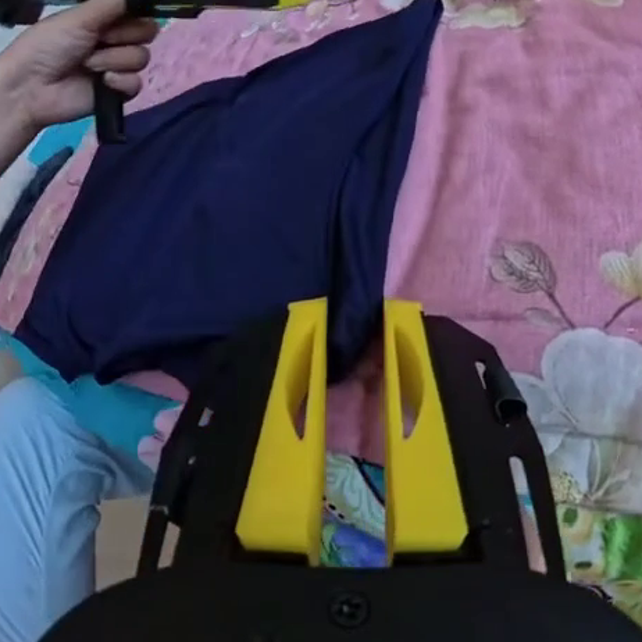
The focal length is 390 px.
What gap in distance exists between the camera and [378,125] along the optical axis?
24.0 cm

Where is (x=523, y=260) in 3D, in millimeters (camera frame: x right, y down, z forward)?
(91, -27, 159)

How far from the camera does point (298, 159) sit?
0.868 ft

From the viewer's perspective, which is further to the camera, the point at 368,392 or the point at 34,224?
the point at 34,224

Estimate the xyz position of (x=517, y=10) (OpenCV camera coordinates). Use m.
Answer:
(0.152, -0.246, 0.223)

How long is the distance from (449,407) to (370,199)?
0.163 metres

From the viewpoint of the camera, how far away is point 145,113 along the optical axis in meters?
0.486

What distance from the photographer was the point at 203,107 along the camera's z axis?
0.401 meters

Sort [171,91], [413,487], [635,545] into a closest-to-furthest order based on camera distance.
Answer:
[413,487], [635,545], [171,91]

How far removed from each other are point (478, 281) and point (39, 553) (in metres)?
0.496

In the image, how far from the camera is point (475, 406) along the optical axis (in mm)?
80

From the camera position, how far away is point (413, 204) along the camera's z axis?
8.12 inches

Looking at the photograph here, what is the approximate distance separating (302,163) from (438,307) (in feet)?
0.495

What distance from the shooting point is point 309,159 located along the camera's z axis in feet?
0.849

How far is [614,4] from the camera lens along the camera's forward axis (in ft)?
0.568

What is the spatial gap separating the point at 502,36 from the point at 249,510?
1.049 ft

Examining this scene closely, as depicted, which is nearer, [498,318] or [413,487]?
[413,487]

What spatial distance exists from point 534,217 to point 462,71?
0.138 metres

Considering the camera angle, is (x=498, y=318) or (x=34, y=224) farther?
(x=34, y=224)

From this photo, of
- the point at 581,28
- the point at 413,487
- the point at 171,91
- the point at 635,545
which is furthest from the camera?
the point at 171,91

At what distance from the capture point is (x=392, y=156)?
22.0cm

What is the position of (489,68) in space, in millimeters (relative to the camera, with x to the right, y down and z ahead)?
(111, -168, 212)

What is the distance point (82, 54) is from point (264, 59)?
29.0cm
